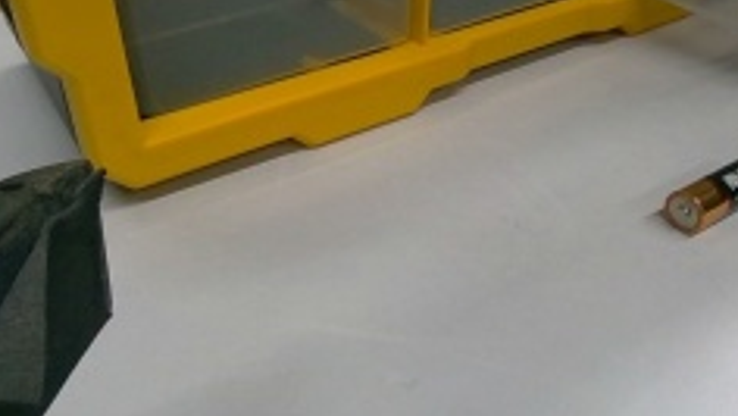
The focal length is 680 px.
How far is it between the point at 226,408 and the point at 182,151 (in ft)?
0.309

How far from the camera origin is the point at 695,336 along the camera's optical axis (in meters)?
0.188

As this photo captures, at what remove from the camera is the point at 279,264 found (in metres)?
0.209

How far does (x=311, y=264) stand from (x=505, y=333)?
61 millimetres

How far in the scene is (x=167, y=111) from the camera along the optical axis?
22.8cm

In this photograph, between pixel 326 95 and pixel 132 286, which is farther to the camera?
pixel 326 95

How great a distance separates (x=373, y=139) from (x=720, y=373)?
14.4cm

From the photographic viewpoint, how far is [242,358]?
0.181 meters

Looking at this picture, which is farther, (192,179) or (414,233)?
(192,179)

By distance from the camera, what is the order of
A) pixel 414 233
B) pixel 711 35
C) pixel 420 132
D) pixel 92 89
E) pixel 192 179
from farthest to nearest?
pixel 711 35, pixel 420 132, pixel 192 179, pixel 414 233, pixel 92 89

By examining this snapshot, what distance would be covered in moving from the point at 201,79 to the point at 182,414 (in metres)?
0.113

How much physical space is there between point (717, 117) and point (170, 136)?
22.1 centimetres

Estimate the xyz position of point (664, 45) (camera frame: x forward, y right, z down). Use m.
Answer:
(0.340, 0.151, -0.083)

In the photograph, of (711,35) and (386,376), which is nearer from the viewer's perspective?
(386,376)

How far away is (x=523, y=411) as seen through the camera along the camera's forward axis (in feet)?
0.552

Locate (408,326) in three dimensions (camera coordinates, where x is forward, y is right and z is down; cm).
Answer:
(19.0, 1.1, 3.2)

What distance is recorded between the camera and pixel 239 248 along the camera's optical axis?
21.5 centimetres

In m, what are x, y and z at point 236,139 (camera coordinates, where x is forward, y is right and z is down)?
(0.236, -0.047, -0.024)

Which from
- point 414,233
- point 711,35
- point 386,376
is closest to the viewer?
point 386,376

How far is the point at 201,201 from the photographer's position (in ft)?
0.767

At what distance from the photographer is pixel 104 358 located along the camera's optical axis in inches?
7.09

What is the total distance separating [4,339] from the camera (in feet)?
0.240

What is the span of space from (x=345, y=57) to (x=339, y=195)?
0.058 meters
